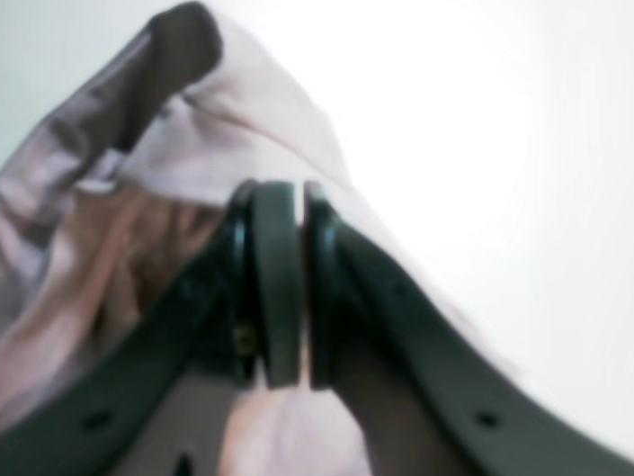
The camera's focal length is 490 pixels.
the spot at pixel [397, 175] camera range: 9.9 inches
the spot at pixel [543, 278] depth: 10.3 inches
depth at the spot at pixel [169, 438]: 2.5 inches
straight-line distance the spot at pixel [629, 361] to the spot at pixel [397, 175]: 6.2 inches
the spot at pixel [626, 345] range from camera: 10.4 inches
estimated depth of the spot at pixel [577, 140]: 10.9 inches
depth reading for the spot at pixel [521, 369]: 9.9 inches
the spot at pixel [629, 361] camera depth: 10.4 inches
